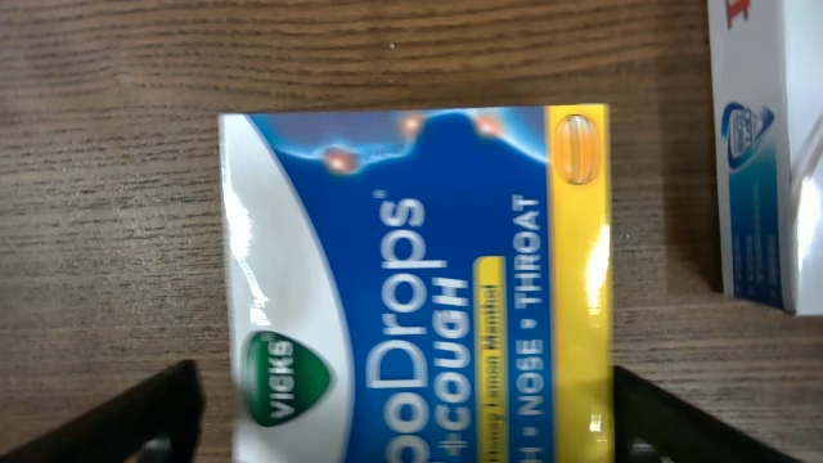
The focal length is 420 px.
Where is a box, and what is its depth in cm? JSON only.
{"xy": [418, 256], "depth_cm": 7.9}
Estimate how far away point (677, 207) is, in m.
0.112
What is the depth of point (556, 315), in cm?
7.8
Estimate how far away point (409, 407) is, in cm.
7.9
